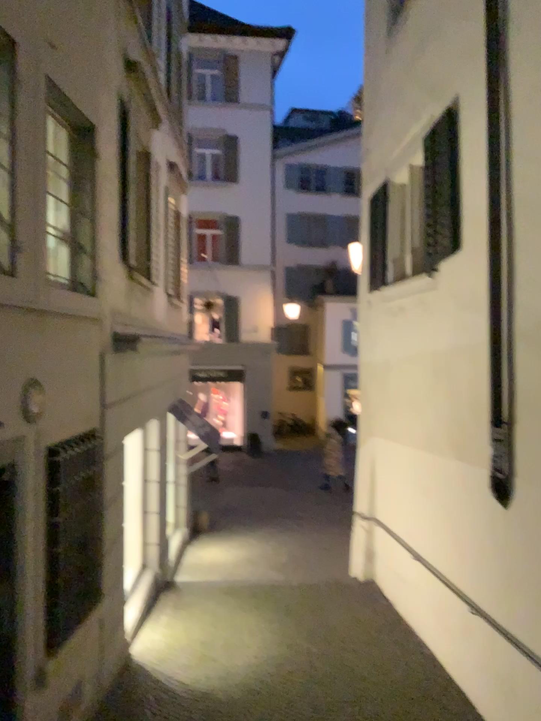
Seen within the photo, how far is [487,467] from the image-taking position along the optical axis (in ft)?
15.2

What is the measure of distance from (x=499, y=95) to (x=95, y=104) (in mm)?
3073

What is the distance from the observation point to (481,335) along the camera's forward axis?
4.84 metres

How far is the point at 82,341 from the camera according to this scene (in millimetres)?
4355

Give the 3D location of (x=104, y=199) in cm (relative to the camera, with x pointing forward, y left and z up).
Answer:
(491, 135, 125)

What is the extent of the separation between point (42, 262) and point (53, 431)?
1.09m

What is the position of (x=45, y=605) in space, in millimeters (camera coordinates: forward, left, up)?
(3777, 1410, -1591)

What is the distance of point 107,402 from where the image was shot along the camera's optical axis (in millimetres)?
4895

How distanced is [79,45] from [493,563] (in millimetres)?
4999

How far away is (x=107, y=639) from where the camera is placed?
15.8 feet

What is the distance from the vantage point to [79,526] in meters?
4.22

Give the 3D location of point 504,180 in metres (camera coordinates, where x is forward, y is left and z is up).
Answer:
(4.39, -1.72, 1.26)

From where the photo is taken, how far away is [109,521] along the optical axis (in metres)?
4.79

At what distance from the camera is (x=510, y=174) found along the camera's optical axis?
14.2 feet

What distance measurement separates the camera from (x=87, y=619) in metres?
4.38
